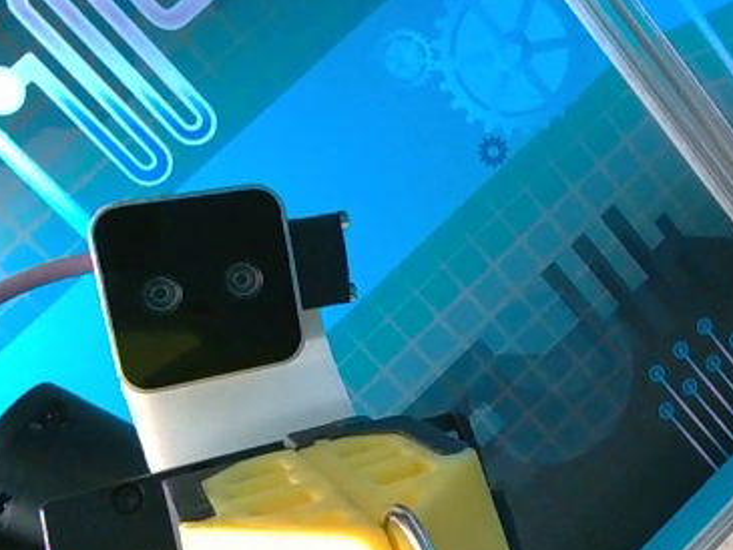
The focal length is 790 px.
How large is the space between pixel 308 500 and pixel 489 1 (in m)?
0.714

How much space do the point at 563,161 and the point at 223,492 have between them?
2.302 ft

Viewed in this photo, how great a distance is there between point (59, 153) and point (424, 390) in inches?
15.74

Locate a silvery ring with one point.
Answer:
(414, 528)

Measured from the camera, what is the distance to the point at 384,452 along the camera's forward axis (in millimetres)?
145

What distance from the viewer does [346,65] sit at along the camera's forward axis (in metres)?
0.748

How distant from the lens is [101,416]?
260mm

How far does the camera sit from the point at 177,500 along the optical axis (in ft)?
0.451

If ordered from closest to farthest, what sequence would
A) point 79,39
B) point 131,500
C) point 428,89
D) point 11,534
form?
point 131,500 < point 11,534 < point 79,39 < point 428,89

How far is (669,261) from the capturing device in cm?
80.8

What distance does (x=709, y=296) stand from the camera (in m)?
0.817

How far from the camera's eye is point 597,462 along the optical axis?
815 mm

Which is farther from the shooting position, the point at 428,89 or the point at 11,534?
the point at 428,89

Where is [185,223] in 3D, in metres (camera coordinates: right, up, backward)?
(-0.039, 0.011, -0.176)

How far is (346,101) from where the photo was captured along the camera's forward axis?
0.751 metres

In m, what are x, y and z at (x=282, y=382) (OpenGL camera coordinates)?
(-0.019, -0.025, -0.184)

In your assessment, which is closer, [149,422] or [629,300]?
[149,422]

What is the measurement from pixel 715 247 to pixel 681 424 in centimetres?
19.5
